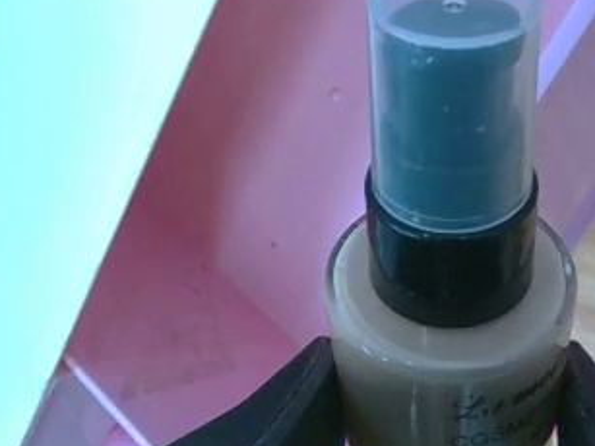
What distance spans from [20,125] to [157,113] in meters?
0.046

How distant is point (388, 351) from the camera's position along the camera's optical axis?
0.357ft

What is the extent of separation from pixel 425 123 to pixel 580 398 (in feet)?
0.143

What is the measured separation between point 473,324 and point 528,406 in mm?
16

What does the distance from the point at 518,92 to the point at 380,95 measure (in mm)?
16

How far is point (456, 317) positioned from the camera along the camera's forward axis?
0.108 meters

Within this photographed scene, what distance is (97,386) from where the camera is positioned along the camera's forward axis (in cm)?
21.3

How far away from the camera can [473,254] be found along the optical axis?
10.1cm

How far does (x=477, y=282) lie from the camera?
10.4cm

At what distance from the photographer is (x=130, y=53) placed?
19.5 centimetres

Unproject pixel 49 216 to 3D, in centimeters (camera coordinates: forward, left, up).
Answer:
(21.6, 5.7, 0.1)

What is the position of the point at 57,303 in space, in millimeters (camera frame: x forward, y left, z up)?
(217, 56, -20)

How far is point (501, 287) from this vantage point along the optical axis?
10.6 centimetres

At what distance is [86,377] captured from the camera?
0.213 meters

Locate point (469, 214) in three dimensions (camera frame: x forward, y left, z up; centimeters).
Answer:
(9.8, -2.1, 0.1)

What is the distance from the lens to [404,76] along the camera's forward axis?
0.295 feet
